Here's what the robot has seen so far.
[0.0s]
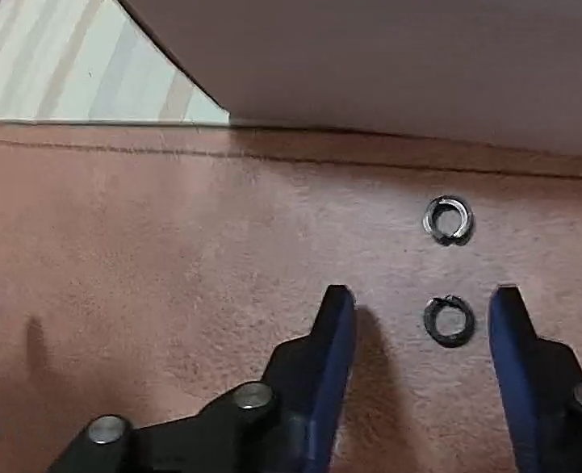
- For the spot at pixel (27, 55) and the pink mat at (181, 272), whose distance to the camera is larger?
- The spot at pixel (27, 55).
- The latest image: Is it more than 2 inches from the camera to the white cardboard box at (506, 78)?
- Yes.
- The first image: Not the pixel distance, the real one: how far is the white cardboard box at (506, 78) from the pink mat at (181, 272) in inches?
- 4.5 inches.
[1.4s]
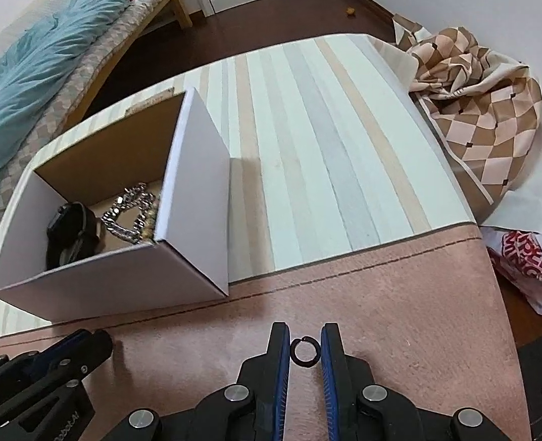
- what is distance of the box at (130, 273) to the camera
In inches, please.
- 5.6 inches.
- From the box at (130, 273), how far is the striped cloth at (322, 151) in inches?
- 6.1 inches.
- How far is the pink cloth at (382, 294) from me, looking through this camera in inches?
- 6.1 inches.
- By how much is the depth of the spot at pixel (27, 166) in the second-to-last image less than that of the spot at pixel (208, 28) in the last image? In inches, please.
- 61.1 inches.
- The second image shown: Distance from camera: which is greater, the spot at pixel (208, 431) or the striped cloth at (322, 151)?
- The striped cloth at (322, 151).
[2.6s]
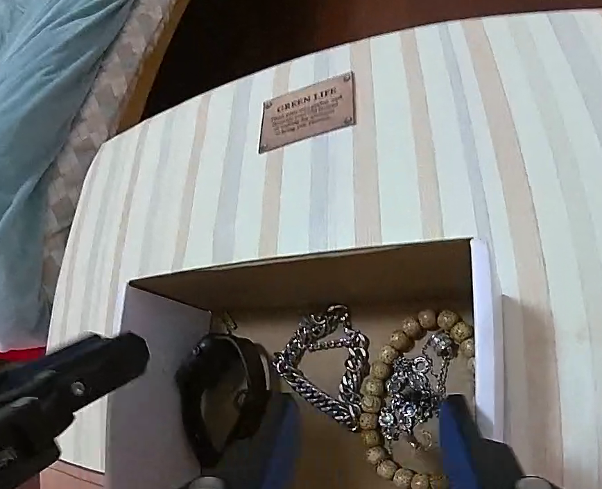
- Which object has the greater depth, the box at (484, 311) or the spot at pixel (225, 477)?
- The box at (484, 311).
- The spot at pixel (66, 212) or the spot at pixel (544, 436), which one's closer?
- The spot at pixel (544, 436).
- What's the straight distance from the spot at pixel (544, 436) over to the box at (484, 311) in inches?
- 3.4 inches.
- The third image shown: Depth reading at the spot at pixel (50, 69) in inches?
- 18.3 inches.
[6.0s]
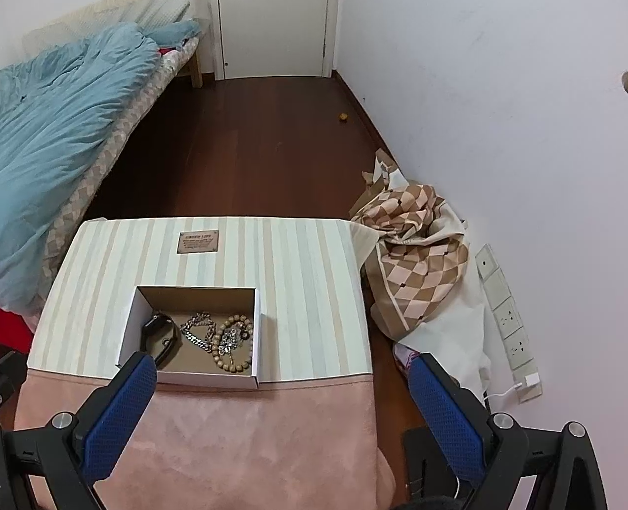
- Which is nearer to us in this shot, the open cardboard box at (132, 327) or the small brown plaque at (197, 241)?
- The open cardboard box.
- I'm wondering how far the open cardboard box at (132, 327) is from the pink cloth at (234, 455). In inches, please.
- 8.6 inches.
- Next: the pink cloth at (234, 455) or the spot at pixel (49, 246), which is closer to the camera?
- The pink cloth at (234, 455).
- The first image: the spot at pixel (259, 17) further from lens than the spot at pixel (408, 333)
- No.
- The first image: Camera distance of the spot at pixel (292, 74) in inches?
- 5.0 inches.
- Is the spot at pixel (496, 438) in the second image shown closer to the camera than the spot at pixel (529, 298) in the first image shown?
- Yes.
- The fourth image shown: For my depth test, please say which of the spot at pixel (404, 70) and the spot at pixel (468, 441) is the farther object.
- The spot at pixel (404, 70).
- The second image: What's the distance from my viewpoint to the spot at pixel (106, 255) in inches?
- 5.0 inches.
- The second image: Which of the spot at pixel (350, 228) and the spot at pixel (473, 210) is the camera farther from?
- The spot at pixel (473, 210).
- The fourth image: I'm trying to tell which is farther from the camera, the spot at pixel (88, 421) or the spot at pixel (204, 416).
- The spot at pixel (204, 416).
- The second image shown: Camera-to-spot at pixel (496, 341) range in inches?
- 4.8 inches.
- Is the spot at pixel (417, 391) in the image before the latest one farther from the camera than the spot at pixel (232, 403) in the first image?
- Yes.
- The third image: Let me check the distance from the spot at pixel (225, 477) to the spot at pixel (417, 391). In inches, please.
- 5.2 inches.
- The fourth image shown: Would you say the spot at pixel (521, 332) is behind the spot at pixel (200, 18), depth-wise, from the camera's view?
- No.
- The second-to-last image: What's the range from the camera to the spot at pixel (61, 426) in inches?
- 4.6 inches.
